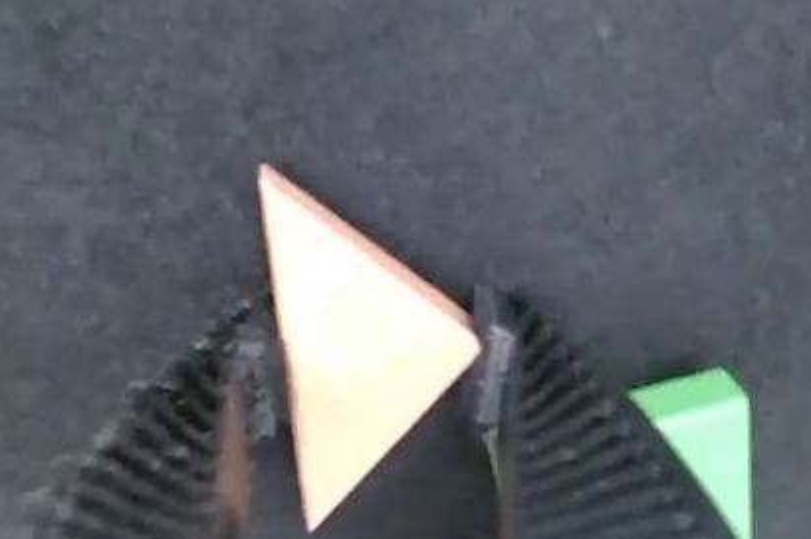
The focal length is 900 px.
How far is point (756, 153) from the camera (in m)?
0.131
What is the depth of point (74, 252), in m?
0.116
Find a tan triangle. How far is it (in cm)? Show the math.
Location: (377, 343)
Edges: (284, 348), (467, 322)
Size in pixels = sqrt((467 - 284)^2 + (348 - 322)^2) = 185 px
Actual size ≈ 2.4 cm
Depth = focal length * actual size / size in pixels = 900 * 2.4 / 185 = 11.7 cm
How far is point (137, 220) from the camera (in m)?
0.117
